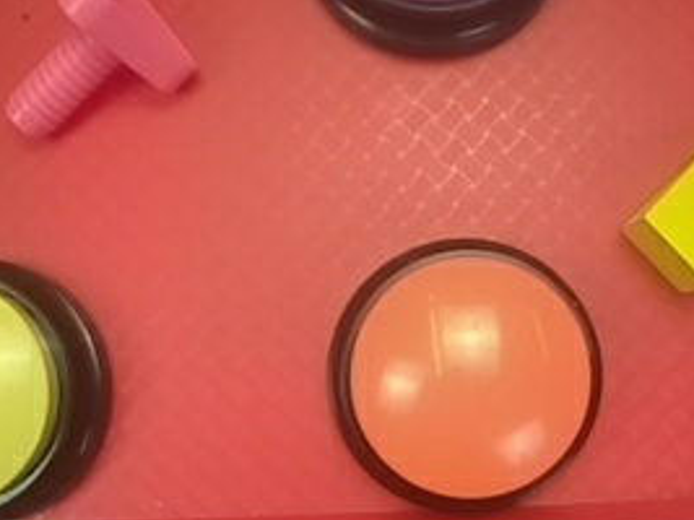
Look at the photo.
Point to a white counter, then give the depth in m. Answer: Not in view.
What distance separates point (653, 406) from point (391, 149) in m? Answer: 0.124 meters.
Give me the depth of point (463, 315). (in m) Answer: 0.249 meters.
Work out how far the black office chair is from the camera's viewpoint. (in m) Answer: No black office chair in view.
distance camera the orange button at (466, 373)
(in m) Answer: 0.247 meters.
